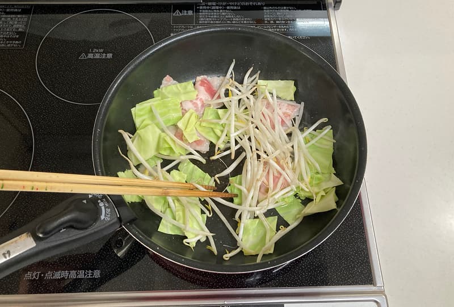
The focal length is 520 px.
Comparing the raw bacon strip at (201, 95) and the frying pan rim, the smaller distance from the camera belongs to the frying pan rim.
The estimated depth of the green vegetable at (162, 110) from the camera is 21.7in.
The longest visible dimension of the green vegetable at (162, 110) is 2.0in.
In reality, the frying pan rim is 9.7in wide.
